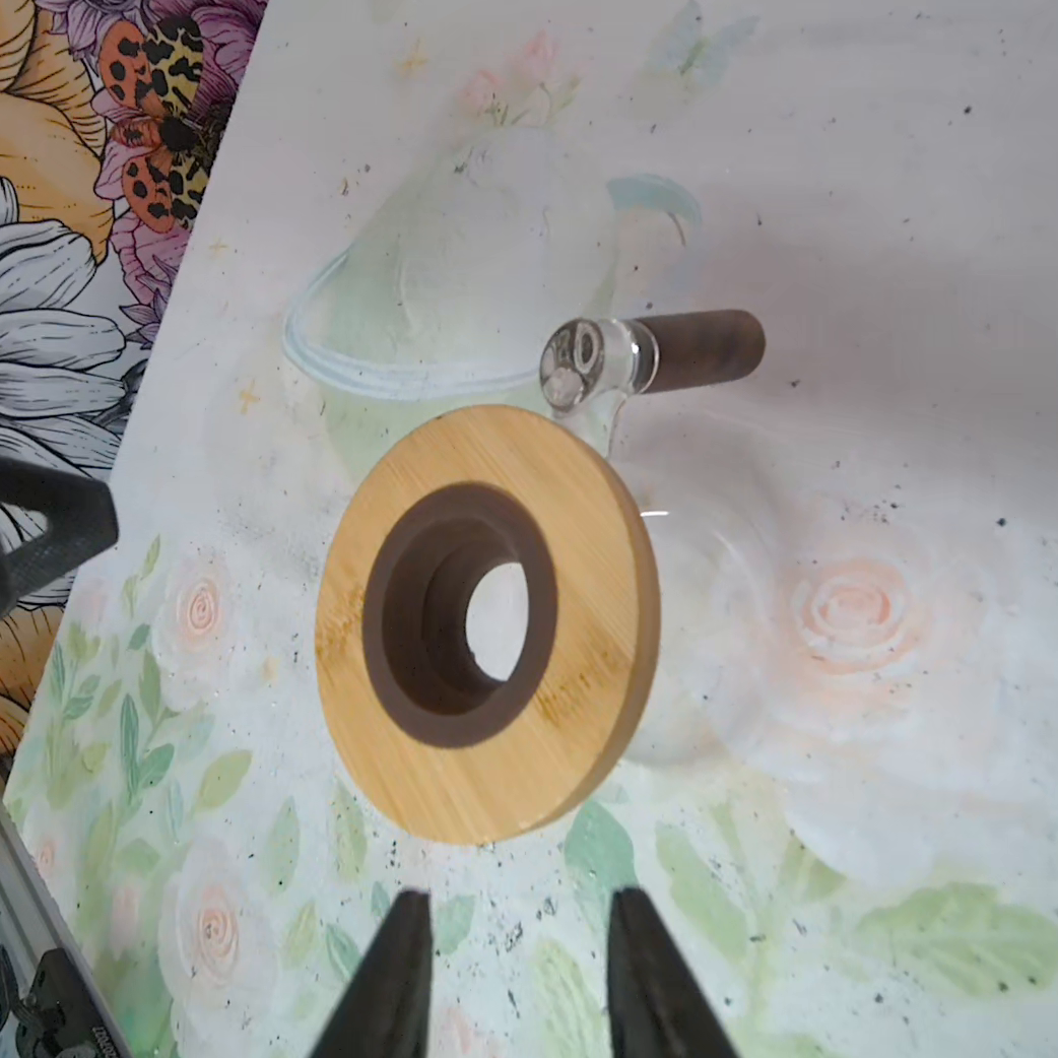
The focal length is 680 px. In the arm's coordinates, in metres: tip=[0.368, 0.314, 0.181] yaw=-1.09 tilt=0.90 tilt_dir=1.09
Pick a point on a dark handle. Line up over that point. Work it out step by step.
Dark handle: at (707, 340)
Spot straight below the gripper: (800, 798)
Offset right in the image: about 0.000 m
Offset up in the image: about 0.129 m
Image right, in the arm's axes = (cos(yaw), sin(yaw)) = (cos(-1.09), sin(-1.09)) = (0.462, -0.887)
Image up, in the arm's axes = (-sin(yaw), cos(yaw)) = (0.887, 0.462)
Move = offset right * image right + offset up * image up = 0.000 * (0.462, -0.887) + 0.129 * (0.887, 0.462) = (0.114, 0.060) m
Target = tip + move = (0.368, 0.314) + (0.114, 0.060) = (0.482, 0.374) m
Length of the move = sqrt(0.114^2 + 0.060^2) = 0.129 m
Lined up before moving (within 0.02 m)? 0.129 >= 0.02, so no
